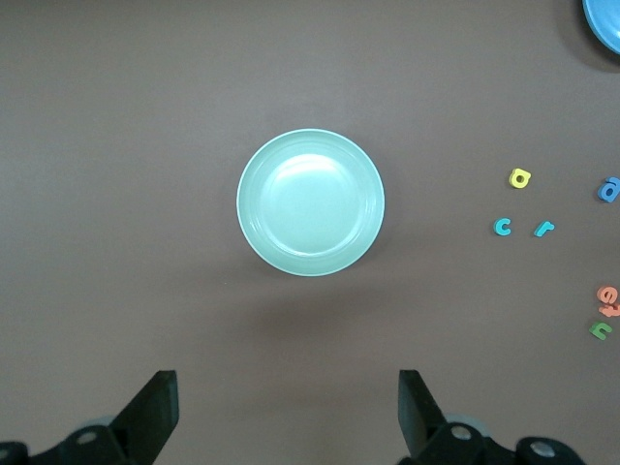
Give me the depth of the green plate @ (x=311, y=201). Tell me briefly. Answer: 20.4 inches from the camera.
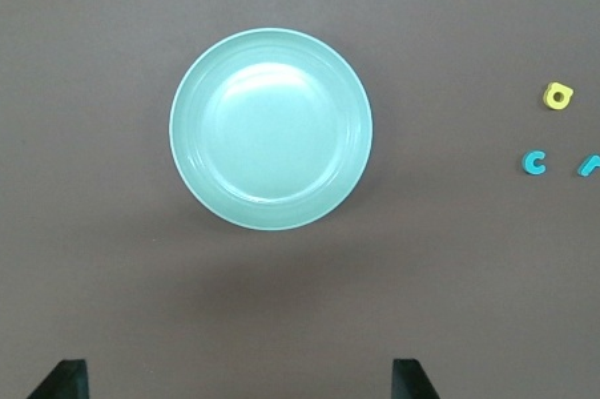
Give me the depth of the green plate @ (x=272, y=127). Tell me briefly. Answer: 20.4 inches from the camera.
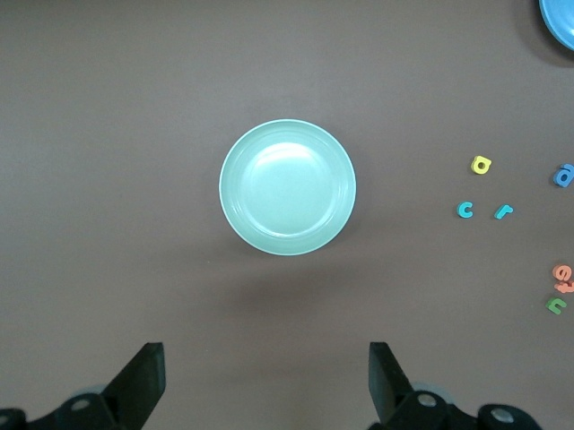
Give me the depth of the green plate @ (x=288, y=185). Tell me briefly. Answer: 20.4 inches from the camera.
